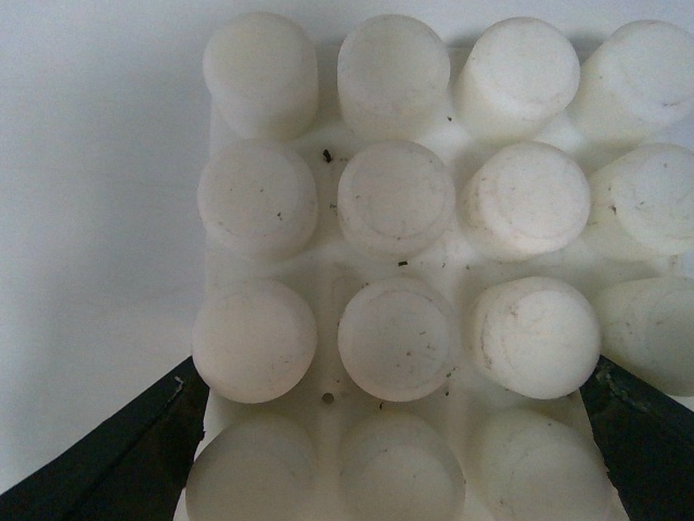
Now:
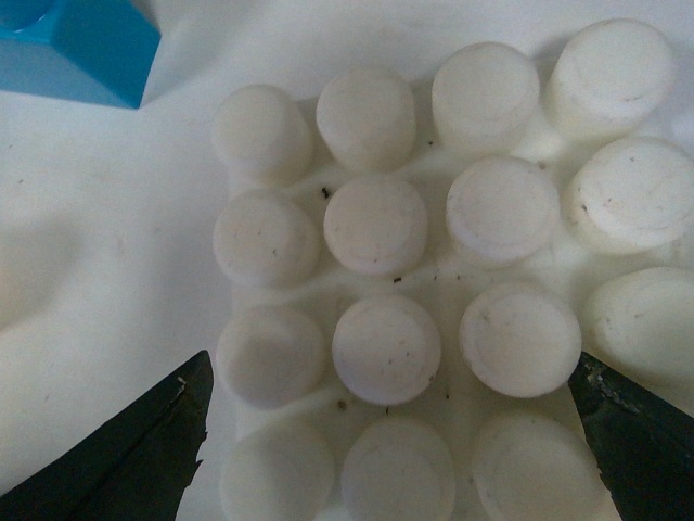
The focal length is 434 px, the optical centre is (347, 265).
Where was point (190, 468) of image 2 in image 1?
on the gripper
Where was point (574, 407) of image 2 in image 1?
on the gripper
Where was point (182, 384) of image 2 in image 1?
on the gripper
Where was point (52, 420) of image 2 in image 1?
out of view
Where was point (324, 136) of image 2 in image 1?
moved
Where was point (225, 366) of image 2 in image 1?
moved
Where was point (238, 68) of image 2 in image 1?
out of view
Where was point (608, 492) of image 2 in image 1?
on the gripper
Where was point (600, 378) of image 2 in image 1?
on the gripper
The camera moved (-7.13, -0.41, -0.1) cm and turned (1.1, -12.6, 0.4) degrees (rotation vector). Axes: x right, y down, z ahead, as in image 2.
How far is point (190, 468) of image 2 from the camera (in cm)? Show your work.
Match in image 1: it moves with the camera, so can't triangulate
Estimated depth: about 9.0 cm
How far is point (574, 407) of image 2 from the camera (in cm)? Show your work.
Match in image 1: it moves with the camera, so can't triangulate
Estimated depth: about 10.0 cm
